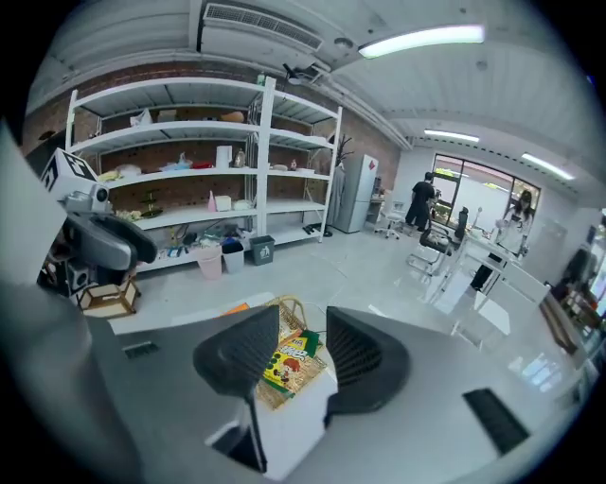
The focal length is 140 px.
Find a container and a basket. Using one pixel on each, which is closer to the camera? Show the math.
Container: at (261, 246), depth ≈ 149.9 cm
Basket: at (314, 371), depth ≈ 35.7 cm
Comparison: 35.7 < 149.9
Closer to the camera: basket
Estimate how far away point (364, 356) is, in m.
0.062
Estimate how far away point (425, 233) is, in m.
1.683
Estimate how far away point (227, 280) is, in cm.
131.1
